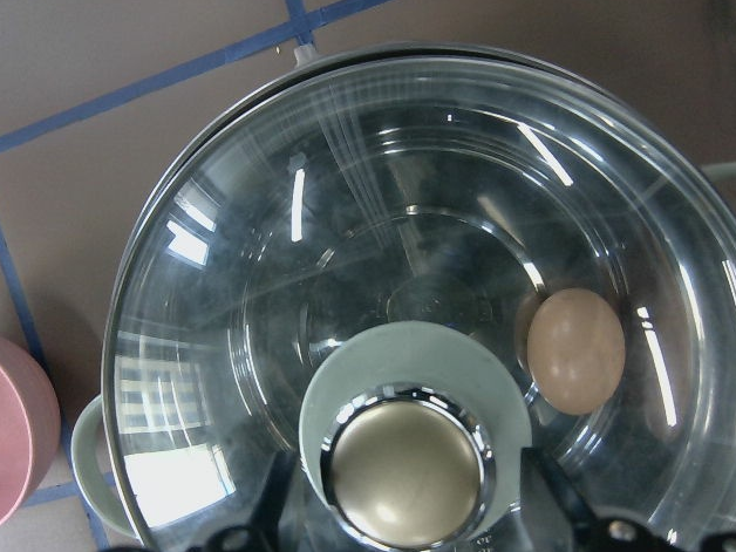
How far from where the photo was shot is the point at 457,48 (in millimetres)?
180

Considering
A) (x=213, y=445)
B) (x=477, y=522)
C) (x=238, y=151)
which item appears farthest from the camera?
(x=213, y=445)

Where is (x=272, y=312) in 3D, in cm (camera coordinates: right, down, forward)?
(-4.9, 1.9, 27.7)

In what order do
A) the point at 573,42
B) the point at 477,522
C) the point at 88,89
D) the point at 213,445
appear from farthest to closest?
the point at 88,89 > the point at 573,42 > the point at 213,445 > the point at 477,522

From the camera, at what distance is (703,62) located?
0.947 ft

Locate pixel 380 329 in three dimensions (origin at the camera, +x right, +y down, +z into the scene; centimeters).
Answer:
(0.4, 1.6, 15.9)

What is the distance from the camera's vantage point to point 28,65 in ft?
1.144

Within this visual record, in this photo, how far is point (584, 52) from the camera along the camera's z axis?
297mm

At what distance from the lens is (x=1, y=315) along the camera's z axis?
37.1 cm

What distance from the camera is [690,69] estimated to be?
11.42 inches

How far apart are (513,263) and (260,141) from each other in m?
0.139

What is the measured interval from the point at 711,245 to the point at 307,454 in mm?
149

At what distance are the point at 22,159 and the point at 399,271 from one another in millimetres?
265

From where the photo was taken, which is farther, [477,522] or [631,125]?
[631,125]

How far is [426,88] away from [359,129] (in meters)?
0.035

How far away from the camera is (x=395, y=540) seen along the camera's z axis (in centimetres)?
13.6

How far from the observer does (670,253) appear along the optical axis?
0.194 meters

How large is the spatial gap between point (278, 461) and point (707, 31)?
0.309 metres

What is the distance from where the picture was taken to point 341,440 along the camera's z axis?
13.8cm

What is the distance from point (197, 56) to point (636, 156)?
0.263 metres

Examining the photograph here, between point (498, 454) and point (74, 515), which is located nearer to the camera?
point (498, 454)

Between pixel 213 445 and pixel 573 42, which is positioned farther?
pixel 573 42

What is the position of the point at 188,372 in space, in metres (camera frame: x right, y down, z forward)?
(-0.078, 0.042, 0.235)
